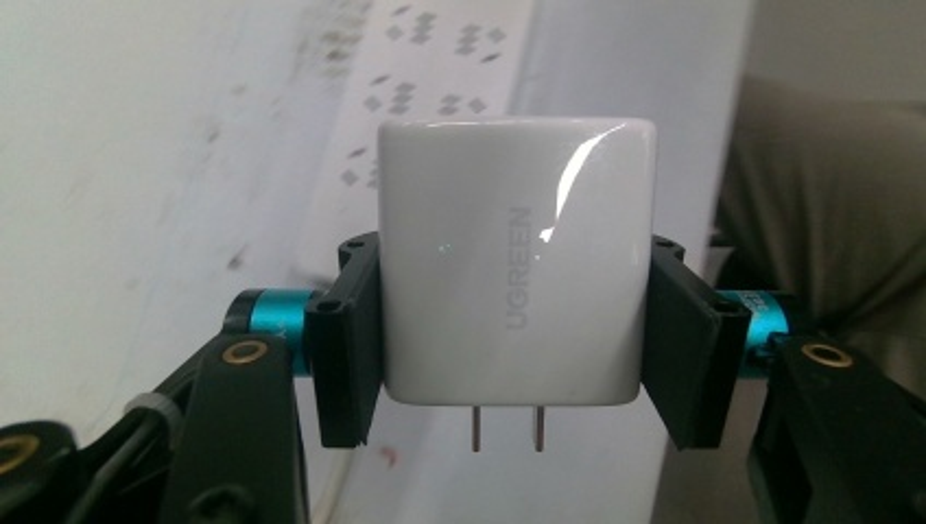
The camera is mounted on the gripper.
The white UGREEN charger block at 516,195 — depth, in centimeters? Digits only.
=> 8.6
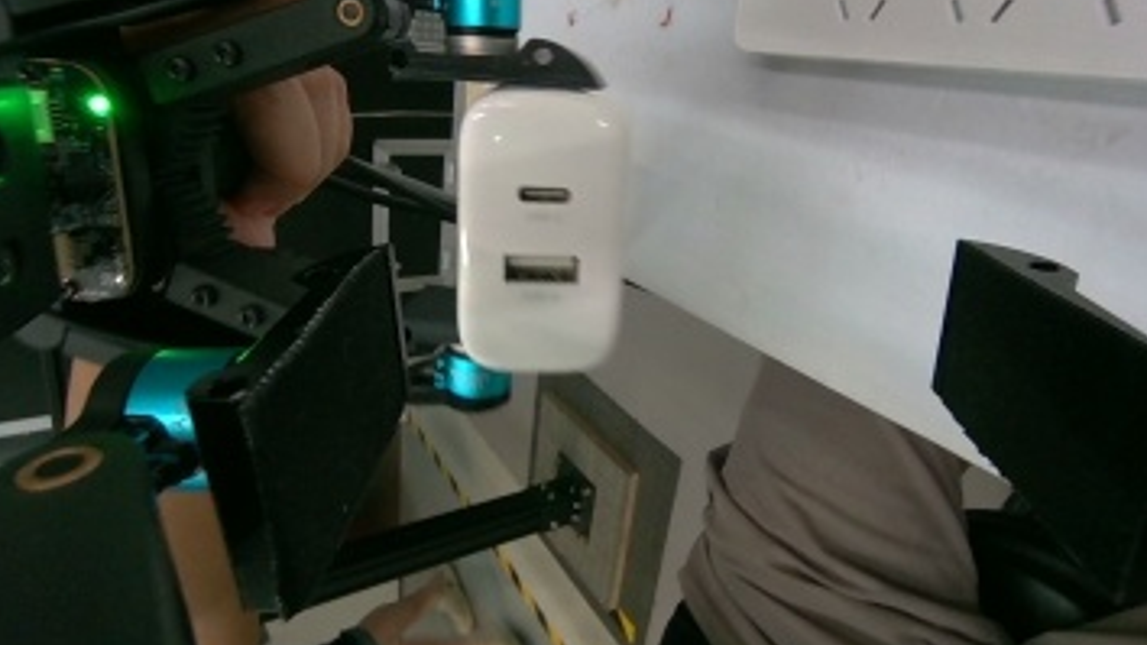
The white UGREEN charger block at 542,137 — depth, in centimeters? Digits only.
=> 11.1
